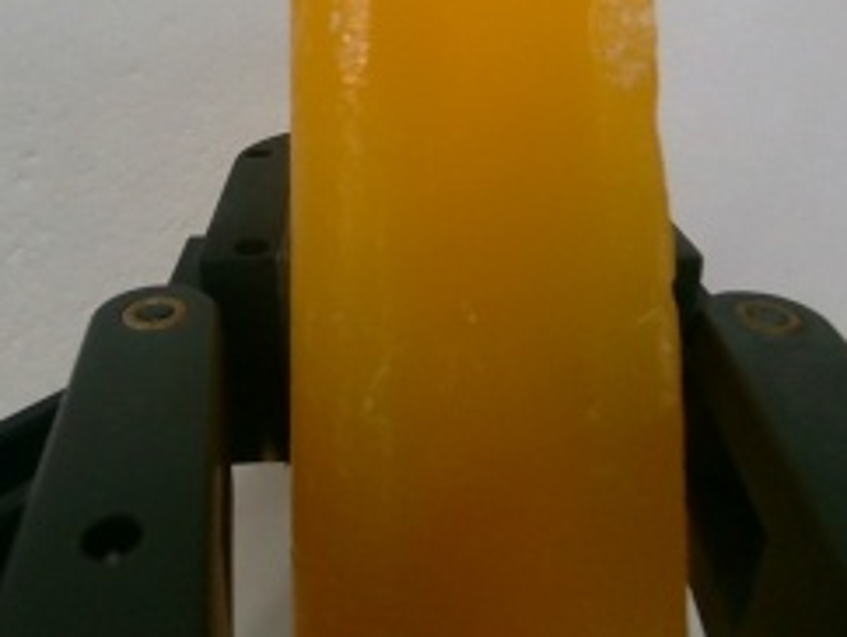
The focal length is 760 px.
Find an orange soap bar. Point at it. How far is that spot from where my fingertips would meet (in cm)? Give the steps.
Where the fingertips would meet: at (401, 184), depth ≈ 10.8 cm
Orange soap bar: at (488, 379), depth ≈ 6.9 cm
Ahead = object depth - fingertip depth = 6.9 - 10.8 = -3.9 cm
Right of the fingertips ≈ 0.6 cm
Down from the fingertips ≈ 1.9 cm
Total distance = sqrt(ahead^2 + right^2 + down^2) = sqrt((-3.9)^2 + 0.6^2 + 1.9^2) = 4.4 cm
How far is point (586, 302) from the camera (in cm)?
7.0
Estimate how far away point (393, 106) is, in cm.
7.1
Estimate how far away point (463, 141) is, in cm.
7.1
